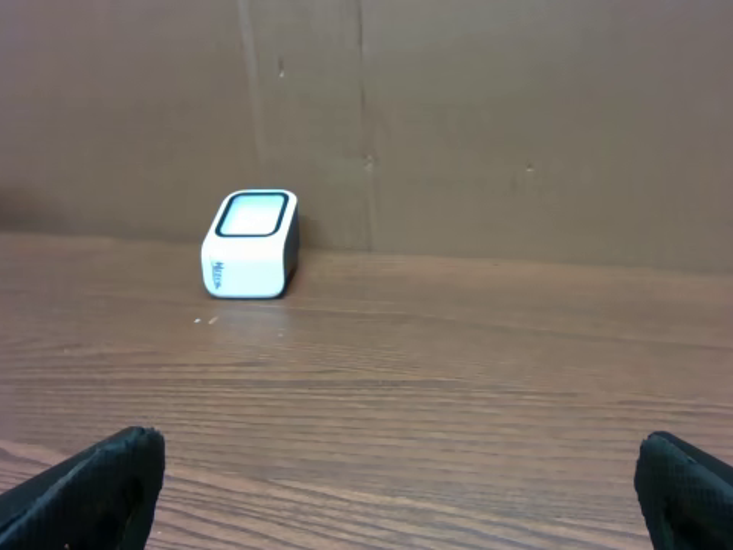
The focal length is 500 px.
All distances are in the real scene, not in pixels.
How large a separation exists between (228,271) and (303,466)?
0.858ft

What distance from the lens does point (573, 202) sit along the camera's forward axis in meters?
0.554

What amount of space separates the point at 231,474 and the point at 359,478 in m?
0.084

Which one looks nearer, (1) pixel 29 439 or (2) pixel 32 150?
(1) pixel 29 439

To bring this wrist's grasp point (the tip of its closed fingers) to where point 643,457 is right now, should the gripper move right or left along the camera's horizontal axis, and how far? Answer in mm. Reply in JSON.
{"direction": "right", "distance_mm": 46}

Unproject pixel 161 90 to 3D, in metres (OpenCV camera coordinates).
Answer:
(-0.258, -0.232, 0.641)

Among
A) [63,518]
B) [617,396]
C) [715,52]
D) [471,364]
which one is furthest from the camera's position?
[715,52]

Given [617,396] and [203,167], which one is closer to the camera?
[617,396]

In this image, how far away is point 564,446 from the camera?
1.076 feet

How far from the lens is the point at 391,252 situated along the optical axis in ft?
2.121

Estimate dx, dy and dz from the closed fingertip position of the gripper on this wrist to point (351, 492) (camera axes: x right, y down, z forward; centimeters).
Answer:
(-1.5, 10.0, 21.3)

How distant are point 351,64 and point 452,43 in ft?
0.379

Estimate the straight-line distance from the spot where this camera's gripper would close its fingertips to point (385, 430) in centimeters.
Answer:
27.2

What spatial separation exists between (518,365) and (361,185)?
0.310 meters

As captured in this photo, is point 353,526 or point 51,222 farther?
point 51,222

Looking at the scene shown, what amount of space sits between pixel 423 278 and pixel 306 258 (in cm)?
16.1

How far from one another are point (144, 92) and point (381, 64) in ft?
1.032

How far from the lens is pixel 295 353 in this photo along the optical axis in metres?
0.450

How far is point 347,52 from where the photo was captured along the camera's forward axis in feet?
1.827

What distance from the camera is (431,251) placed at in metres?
0.629

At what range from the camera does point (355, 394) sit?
39.3 cm

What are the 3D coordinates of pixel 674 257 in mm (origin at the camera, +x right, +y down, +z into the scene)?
(356, -20, 546)

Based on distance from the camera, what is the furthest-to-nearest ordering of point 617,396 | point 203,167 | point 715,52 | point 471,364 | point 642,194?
point 203,167, point 642,194, point 715,52, point 471,364, point 617,396

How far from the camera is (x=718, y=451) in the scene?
31.3cm

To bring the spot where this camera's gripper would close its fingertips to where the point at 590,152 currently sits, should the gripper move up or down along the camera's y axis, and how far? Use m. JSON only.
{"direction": "up", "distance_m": 0.170}

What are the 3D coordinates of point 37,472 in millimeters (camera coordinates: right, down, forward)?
(-218, 131, 343)

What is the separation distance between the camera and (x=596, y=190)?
0.541 metres
